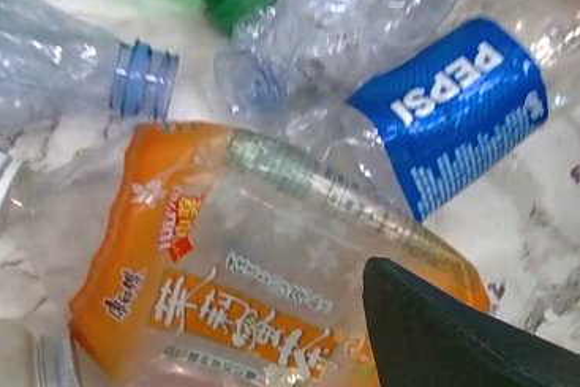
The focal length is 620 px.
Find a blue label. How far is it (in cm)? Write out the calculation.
Location: (462, 105)
Endpoints: (388, 155), (535, 65)
Apparent size = sqrt((535 - 388)^2 + (155 - 65)^2) = 172 px
Physical size: about 7.6 cm
Distance from the camera = focal length * physical size / apparent size = 620 * 7.6 / 172 = 27.4 cm
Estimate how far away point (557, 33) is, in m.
0.267
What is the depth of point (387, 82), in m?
0.267
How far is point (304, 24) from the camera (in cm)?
28.0
